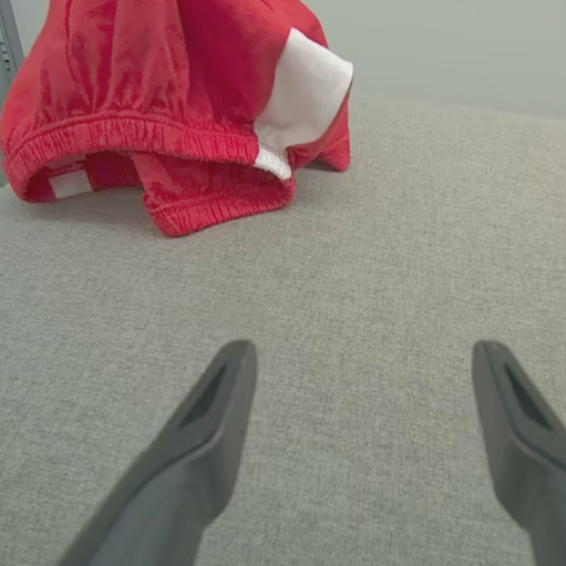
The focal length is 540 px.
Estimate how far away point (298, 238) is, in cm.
29.2
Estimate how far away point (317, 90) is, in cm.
26.9
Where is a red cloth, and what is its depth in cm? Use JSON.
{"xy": [182, 83], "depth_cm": 26.3}
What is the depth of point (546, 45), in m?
0.71
